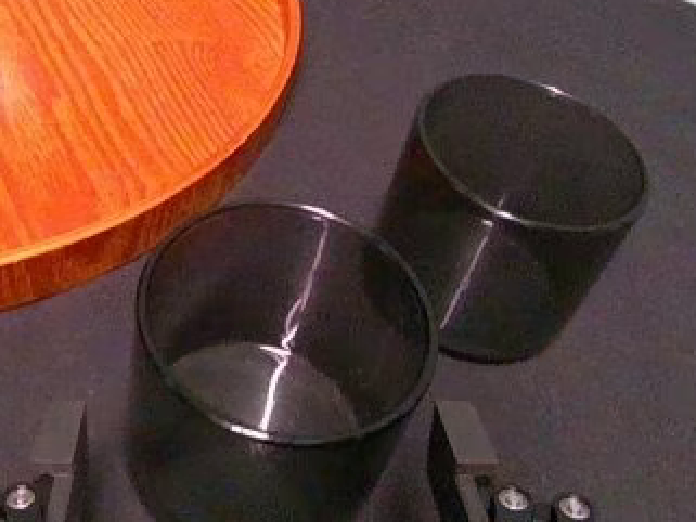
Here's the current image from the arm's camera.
**What distance is the point at (423,196) from the camera at?**
23.3 centimetres

**Length of the straight line joining the point at (222,419) and the point at (564,254)?**
10.3 centimetres

**How far away does the point at (358,377) sit from the point where this was shot?**
23.3 centimetres

